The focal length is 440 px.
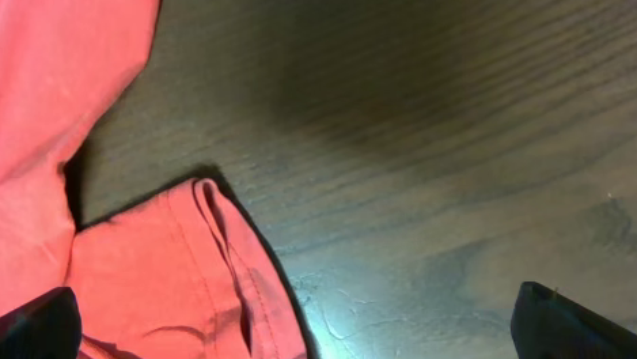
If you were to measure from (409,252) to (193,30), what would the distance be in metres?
0.14

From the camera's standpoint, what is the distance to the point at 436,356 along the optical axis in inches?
7.68

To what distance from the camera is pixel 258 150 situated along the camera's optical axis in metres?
0.20

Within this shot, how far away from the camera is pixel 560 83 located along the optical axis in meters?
0.19

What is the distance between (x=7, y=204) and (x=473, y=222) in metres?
0.22

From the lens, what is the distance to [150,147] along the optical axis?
0.662 feet

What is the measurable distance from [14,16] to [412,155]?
0.20 meters

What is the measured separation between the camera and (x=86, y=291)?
207 mm

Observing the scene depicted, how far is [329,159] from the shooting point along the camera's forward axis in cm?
19.6

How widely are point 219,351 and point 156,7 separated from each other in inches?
6.39

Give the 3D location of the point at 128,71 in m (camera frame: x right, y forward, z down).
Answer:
(-0.090, 0.201, -0.051)

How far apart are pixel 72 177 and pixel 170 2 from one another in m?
0.10

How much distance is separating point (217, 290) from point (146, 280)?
0.115ft

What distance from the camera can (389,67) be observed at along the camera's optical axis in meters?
0.19

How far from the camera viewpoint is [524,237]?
19.1 centimetres

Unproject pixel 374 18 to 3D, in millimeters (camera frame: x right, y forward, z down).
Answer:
(24, 192, -71)

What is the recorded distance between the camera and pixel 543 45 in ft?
0.61

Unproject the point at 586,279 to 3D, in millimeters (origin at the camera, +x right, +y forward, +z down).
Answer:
(110, 189, 41)
